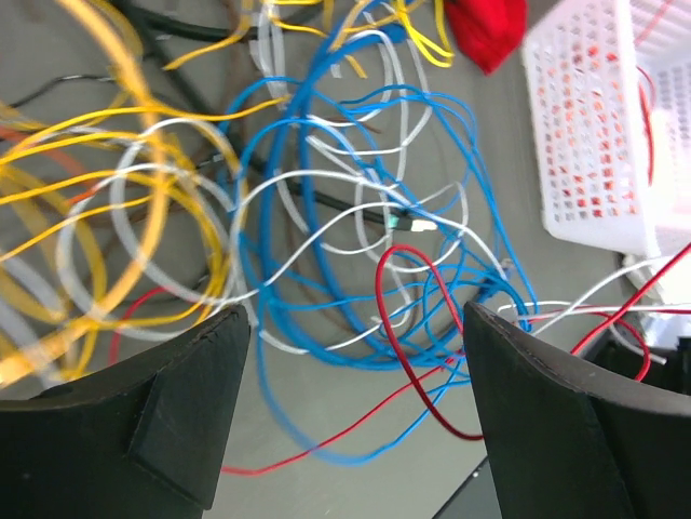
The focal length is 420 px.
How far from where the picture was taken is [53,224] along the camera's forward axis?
6.71 inches

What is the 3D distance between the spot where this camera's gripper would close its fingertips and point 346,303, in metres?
0.105

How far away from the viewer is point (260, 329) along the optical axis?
22.6 cm

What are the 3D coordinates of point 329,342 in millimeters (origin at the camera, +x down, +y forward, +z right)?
(49, 253, -13)

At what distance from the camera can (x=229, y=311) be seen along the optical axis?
0.444 feet

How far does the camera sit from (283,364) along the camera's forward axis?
235mm

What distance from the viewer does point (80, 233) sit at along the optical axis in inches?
6.90

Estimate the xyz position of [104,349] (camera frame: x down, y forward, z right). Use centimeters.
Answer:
(3.9, 18.0, -10.6)

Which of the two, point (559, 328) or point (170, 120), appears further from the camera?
point (559, 328)

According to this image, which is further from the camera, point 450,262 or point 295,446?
point 450,262

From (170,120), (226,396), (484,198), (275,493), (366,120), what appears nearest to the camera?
(226,396)

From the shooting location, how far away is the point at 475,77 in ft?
1.149

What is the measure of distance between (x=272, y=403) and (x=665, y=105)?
1.999 ft

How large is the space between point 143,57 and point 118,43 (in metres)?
0.018

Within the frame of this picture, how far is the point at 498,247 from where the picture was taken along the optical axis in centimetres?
36.1

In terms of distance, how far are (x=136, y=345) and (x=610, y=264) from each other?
0.504 metres

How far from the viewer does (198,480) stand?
0.339 feet

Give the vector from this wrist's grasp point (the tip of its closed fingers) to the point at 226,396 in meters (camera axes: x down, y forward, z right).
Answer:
(0.021, -0.024, -0.038)

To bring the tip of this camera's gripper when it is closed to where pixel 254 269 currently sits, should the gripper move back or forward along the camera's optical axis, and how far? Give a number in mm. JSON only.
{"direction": "forward", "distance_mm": 73}

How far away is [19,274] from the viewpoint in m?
0.163

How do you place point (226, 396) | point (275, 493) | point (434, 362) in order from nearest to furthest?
point (226, 396) < point (275, 493) < point (434, 362)

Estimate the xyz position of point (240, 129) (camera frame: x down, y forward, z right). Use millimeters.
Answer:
(-69, 221, -58)

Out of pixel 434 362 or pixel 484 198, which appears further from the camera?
pixel 484 198

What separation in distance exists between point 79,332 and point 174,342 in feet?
0.285

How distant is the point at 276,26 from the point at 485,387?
21.6cm

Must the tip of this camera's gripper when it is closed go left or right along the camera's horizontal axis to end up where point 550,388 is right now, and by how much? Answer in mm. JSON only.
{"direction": "right", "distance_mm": 38}

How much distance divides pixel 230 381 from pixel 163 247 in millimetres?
95
